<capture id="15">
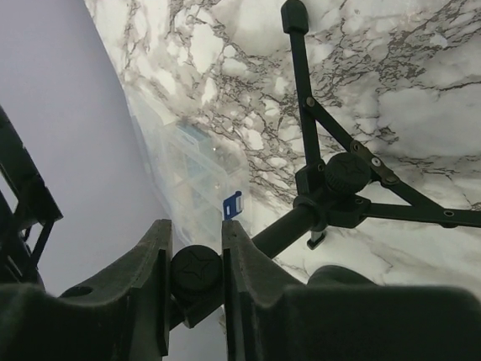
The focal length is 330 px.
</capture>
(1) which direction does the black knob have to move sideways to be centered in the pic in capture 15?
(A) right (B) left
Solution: B
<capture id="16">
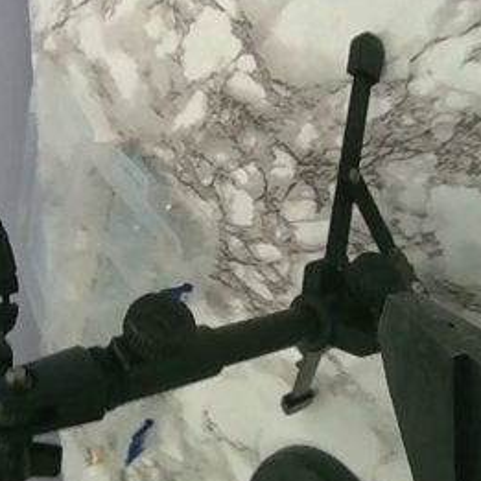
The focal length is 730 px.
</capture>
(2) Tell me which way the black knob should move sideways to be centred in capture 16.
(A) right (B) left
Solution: A
